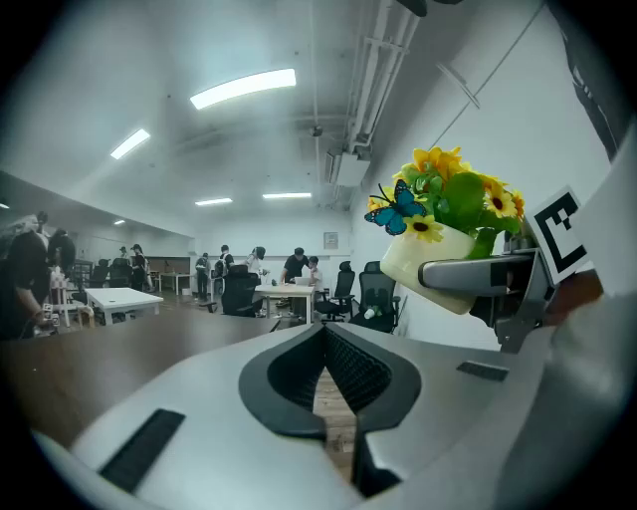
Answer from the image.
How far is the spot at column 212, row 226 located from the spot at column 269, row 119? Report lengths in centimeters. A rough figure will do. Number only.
426

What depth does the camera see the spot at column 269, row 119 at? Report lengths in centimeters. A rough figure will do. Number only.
182

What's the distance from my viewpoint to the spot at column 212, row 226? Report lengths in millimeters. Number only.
4583

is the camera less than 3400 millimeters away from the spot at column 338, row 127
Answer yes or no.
yes

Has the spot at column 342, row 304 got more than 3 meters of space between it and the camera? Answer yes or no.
no

